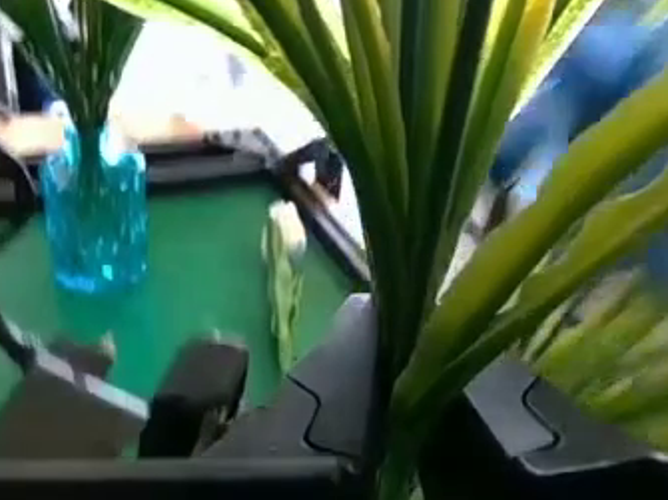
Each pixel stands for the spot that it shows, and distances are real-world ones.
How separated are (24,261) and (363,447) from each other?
1.484 ft

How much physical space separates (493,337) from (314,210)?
44.7cm

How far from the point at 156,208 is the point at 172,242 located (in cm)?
5.2

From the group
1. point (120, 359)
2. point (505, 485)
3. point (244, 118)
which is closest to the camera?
point (505, 485)

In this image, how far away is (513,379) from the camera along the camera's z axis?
0.075m

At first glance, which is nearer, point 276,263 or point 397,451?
point 397,451

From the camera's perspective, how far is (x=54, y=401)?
159 millimetres

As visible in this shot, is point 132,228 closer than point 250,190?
Yes

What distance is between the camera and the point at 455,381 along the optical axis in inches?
3.01

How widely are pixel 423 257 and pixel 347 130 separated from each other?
20 mm

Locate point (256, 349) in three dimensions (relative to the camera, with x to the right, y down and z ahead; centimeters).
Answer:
(-4.9, 6.2, 41.0)

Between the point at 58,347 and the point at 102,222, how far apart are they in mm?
252

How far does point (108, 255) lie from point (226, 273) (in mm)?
84

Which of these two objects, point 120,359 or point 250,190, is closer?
point 120,359

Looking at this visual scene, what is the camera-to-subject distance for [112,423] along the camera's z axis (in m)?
0.163

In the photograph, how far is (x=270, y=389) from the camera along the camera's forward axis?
0.383 m

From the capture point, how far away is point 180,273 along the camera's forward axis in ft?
1.524

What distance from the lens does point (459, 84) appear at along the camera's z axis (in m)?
0.083

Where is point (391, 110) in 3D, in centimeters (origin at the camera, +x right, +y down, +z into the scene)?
(0.8, -1.8, 8.4)

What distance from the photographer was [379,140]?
8.5 cm

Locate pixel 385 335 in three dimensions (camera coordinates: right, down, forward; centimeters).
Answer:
(0.7, 1.2, 9.2)

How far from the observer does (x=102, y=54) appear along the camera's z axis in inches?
13.87

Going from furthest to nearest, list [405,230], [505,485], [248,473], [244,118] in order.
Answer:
[244,118], [405,230], [505,485], [248,473]
